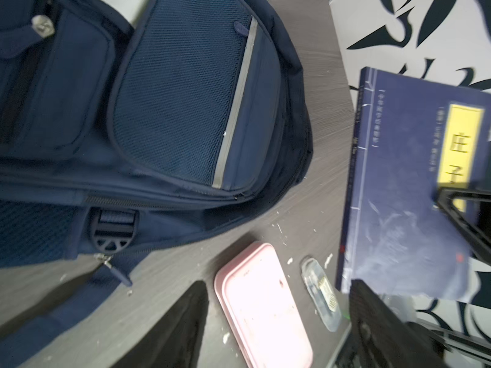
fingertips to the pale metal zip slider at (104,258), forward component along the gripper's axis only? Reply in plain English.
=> Still 6.7 cm.
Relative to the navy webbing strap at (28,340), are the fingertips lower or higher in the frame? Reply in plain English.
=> In the frame, the fingertips appear higher than the navy webbing strap at (28,340).
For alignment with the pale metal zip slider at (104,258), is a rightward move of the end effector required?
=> no
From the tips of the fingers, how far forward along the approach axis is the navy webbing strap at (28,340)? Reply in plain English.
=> Estimated 2.4 cm.
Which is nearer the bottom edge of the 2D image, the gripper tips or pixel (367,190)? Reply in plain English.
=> The gripper tips are closer to the bottom edge than pixel (367,190).
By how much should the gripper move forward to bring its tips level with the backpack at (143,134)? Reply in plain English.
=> Looks like 10.8 cm.
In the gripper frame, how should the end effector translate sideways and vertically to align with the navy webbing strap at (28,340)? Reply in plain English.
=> Aligning the claw with the navy webbing strap at (28,340) in the end effector's frame takes 18.4 cm to the left and 8.4 cm down.
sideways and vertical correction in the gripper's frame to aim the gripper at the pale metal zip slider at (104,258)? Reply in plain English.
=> Move 14.7 cm to the left and 5.1 cm down.
